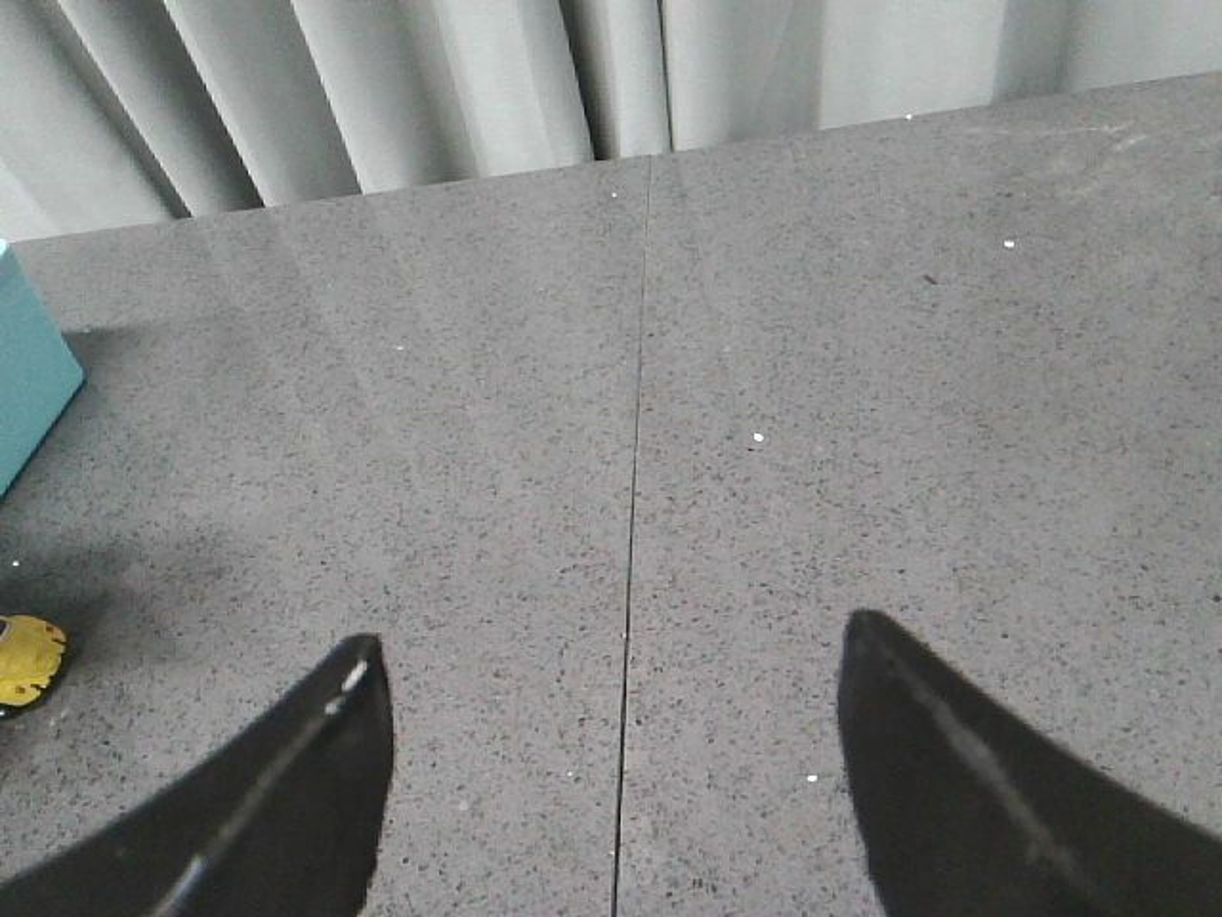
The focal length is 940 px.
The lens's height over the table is 35 cm.
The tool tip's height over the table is 24 cm.
